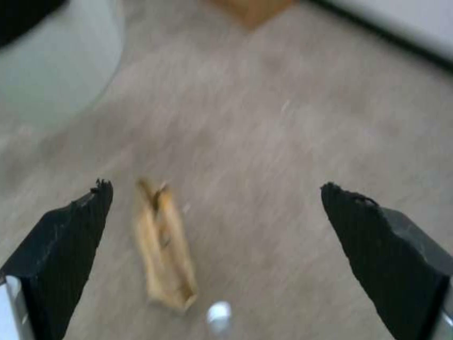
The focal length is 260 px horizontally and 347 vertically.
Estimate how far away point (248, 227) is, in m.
0.508
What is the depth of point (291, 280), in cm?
46.1
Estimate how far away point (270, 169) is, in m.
0.590
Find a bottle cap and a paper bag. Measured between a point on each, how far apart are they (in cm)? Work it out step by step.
Bottle cap: pixel (220, 314), depth ≈ 41.9 cm
Paper bag: pixel (164, 249), depth ≈ 43.1 cm
Offset across the image ≈ 11.8 cm
Depth offset = 43.1 - 41.9 = 1.2 cm
Total distance = √(offset across the image² + depth offset²) = √(11.8² + 1.2²) = 11.9 cm
